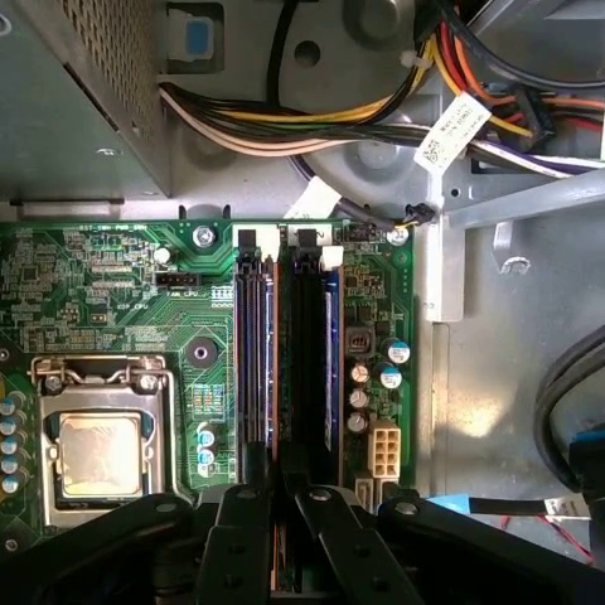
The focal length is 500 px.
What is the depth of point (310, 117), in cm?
18.4
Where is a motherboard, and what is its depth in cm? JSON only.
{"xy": [35, 377], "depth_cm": 18.4}
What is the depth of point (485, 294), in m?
0.205
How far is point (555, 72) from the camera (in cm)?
16.6
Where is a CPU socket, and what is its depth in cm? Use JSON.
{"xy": [105, 403], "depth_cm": 18.5}
